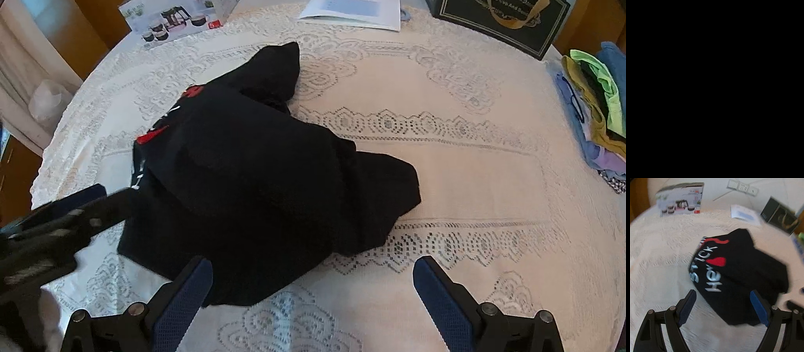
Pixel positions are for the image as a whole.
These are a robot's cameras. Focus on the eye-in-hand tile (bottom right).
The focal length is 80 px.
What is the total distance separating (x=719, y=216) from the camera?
0.957 feet

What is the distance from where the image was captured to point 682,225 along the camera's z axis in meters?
0.24

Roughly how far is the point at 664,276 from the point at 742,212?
0.40 metres

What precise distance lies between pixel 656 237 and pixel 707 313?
0.26 m

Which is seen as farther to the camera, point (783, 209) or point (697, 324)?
point (783, 209)

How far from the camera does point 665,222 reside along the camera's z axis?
0.789 feet

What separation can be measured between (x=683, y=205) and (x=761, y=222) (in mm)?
377

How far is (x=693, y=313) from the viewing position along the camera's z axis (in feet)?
0.46

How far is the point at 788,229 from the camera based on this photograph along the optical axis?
389mm

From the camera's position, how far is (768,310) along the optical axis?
0.203ft

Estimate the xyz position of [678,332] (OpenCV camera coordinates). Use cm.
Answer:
(-3.1, 5.1, 4.3)

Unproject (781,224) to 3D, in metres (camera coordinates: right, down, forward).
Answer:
(0.414, -0.271, 0.378)

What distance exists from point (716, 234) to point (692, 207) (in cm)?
18.0

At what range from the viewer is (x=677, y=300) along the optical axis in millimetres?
144

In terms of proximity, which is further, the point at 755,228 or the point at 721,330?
the point at 755,228

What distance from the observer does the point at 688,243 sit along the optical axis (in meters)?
0.21

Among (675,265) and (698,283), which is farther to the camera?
(675,265)
